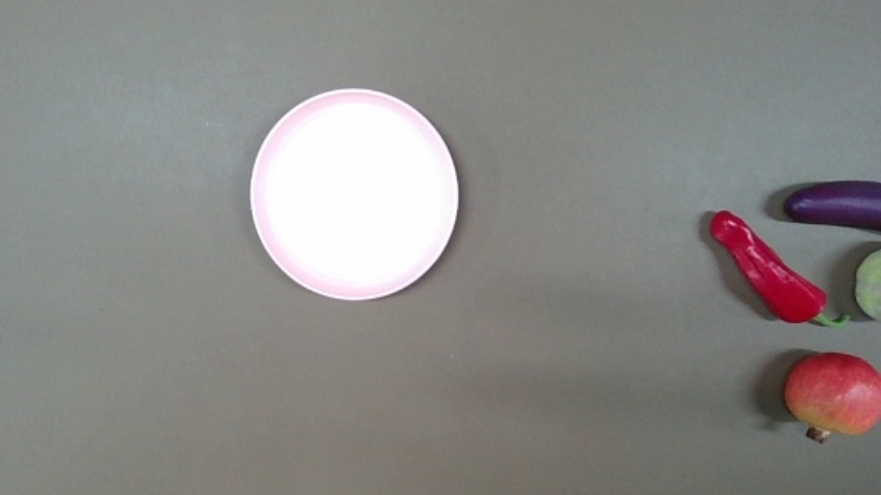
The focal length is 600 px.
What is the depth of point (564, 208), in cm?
58.9
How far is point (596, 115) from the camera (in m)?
0.57
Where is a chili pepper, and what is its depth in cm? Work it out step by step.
Position in the image: (793, 299)
Edges: (758, 293), (784, 264)
Span in pixels = sqrt((784 - 758)^2 + (293 - 264)^2) = 39 px
True span ≈ 3.4 cm
Depth = focal length * true span / span in pixels = 600 * 3.4 / 39 = 52.3 cm
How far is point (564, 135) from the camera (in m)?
0.58
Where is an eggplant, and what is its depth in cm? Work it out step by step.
Position in the image: (827, 203)
Edges: (832, 181), (832, 225)
Span in pixels = 225 - 181 = 44 px
True span ≈ 4.0 cm
Depth = focal length * true span / span in pixels = 600 * 4.0 / 44 = 54.5 cm
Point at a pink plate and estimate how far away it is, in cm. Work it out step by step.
Position in the image: (352, 177)
Edges: (354, 90), (354, 299)
Span in pixels = 299 - 90 = 209 px
True span ≈ 19.8 cm
Depth = focal length * true span / span in pixels = 600 * 19.8 / 209 = 56.8 cm
